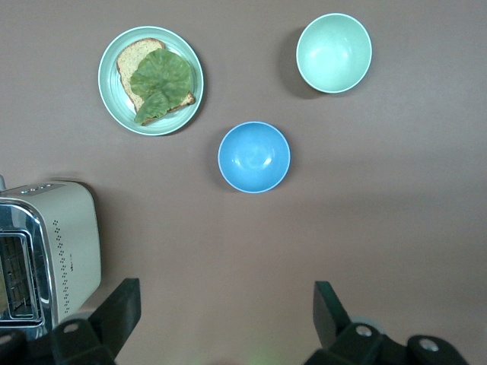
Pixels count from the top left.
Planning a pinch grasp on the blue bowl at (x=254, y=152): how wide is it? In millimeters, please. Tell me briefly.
Close to 138 millimetres.
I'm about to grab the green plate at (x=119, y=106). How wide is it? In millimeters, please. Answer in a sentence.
I'd put it at 198 millimetres.
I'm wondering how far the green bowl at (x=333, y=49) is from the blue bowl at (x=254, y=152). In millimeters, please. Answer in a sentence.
My estimate is 248 millimetres.
